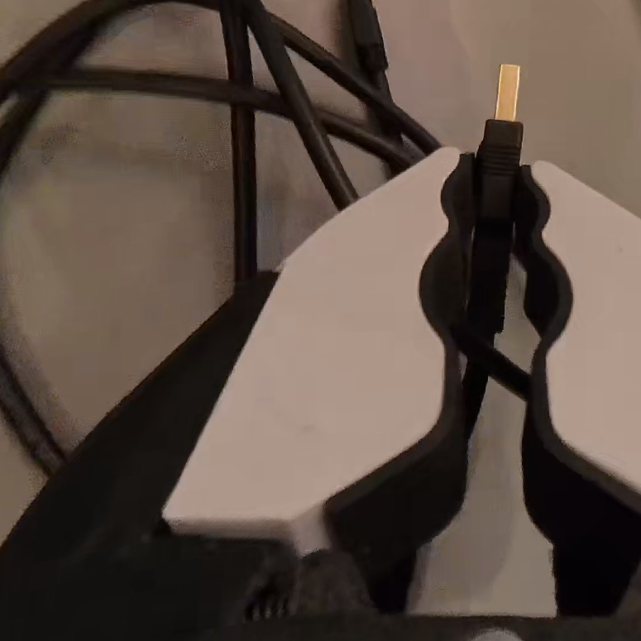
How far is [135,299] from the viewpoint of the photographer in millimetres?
169

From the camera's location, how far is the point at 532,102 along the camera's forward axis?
173 millimetres

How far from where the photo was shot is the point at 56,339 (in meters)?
0.168

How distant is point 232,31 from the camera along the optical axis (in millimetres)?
153

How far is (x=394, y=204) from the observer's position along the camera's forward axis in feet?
0.357

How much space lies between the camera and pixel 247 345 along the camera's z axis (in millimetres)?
90
